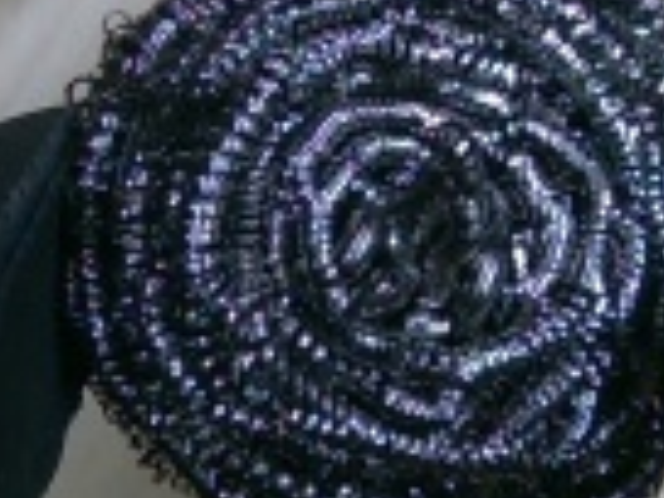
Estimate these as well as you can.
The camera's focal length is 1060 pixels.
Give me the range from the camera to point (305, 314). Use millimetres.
85 millimetres
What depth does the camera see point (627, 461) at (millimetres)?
88 millimetres
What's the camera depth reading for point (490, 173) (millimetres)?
85 millimetres
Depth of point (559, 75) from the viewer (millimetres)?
85 millimetres
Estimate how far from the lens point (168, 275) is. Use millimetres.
86 millimetres
